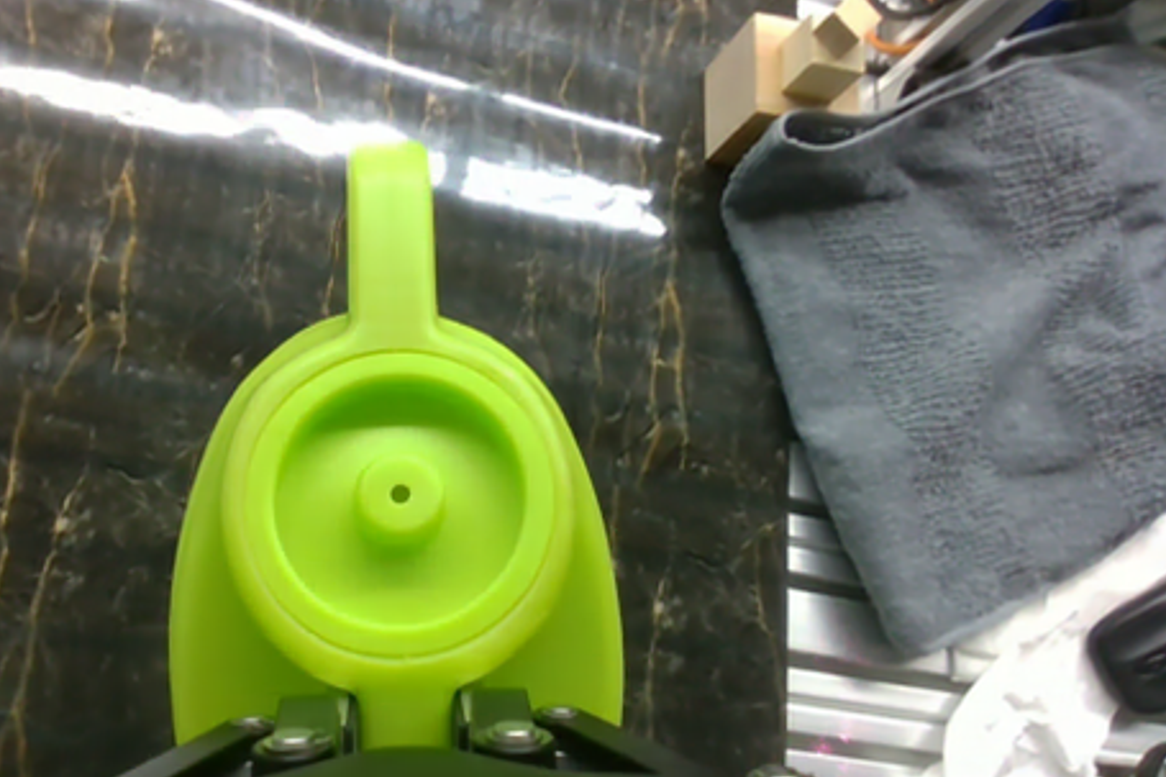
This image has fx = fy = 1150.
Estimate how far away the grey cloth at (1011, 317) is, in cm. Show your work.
Actual size ≈ 27.6 cm
Endpoints: (931, 88), (1096, 560)
Size in pixels = √((1096 − 931)² + (560 − 88)²) = 500 px
Distance = focal length × actual size ÷ size in pixels = 1150 × 27.6 ÷ 500 = 63.5 cm
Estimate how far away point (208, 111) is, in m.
0.603
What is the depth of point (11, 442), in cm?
53.7
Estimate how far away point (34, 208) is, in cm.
56.8
